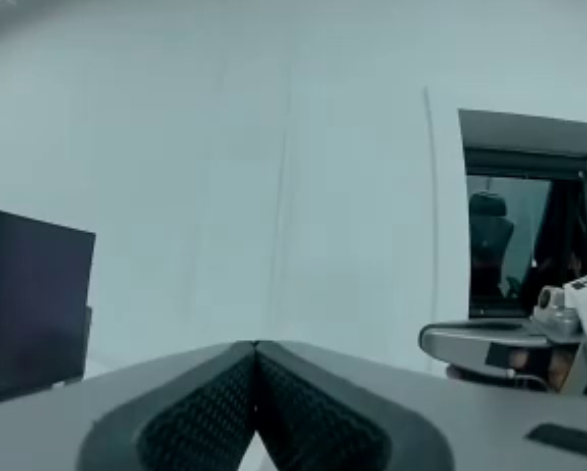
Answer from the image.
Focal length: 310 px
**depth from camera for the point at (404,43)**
105.4 cm

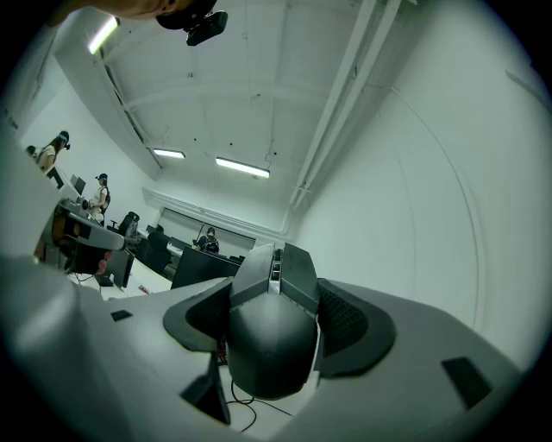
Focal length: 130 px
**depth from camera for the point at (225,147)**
281.7 cm

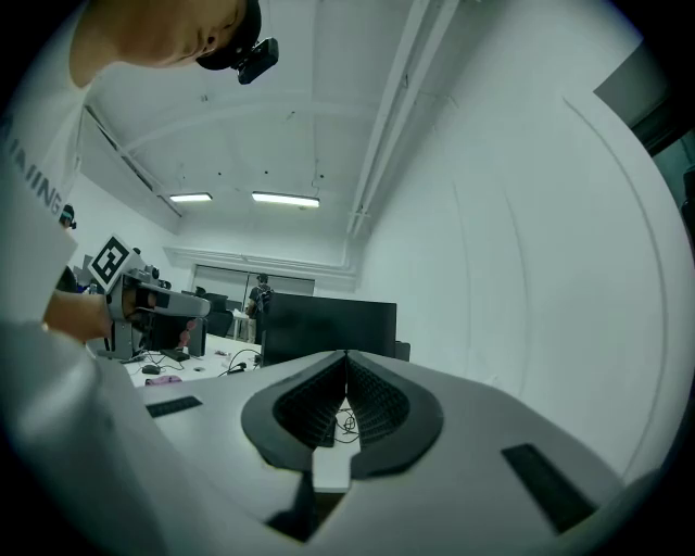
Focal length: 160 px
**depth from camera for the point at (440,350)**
91.8 cm

